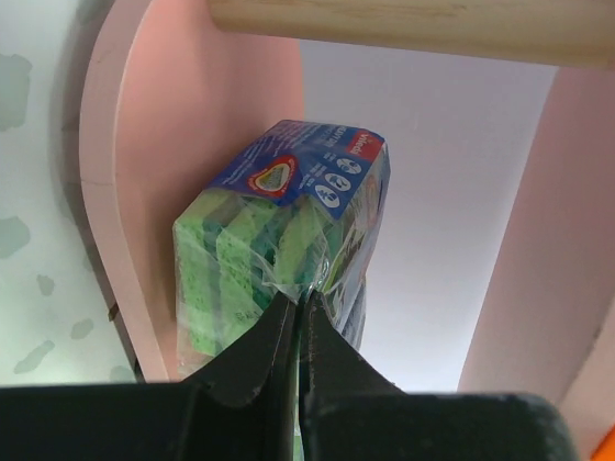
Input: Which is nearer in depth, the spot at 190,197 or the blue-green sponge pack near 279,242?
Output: The blue-green sponge pack near 279,242 is nearer.
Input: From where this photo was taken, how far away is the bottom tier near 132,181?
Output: Its depth is about 15.6 centimeters.
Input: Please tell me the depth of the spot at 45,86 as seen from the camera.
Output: Estimated at 14.6 centimeters.
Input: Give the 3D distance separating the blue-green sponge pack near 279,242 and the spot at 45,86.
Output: Straight line: 9.4 centimeters.
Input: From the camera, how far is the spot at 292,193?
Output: The spot at 292,193 sits about 16.5 centimeters away.
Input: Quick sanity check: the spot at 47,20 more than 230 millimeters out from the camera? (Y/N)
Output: N
